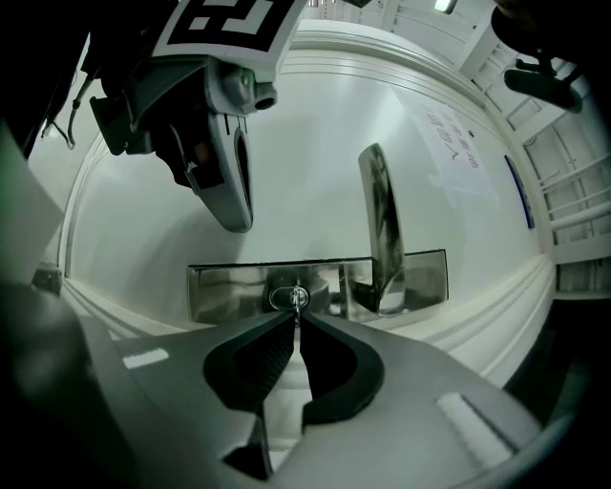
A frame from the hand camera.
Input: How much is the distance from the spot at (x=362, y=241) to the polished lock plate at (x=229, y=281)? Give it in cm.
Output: Just about 15.4 cm.
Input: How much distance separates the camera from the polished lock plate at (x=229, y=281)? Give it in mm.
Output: Its depth is about 145 mm.
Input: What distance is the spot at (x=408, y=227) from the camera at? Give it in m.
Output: The camera is 0.157 m from the spot at (x=408, y=227).
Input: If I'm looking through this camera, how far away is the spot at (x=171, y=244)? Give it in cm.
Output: That's 15.8 cm.
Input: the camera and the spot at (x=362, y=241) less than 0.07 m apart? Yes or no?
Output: No.
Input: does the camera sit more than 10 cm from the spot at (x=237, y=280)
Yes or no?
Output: Yes.
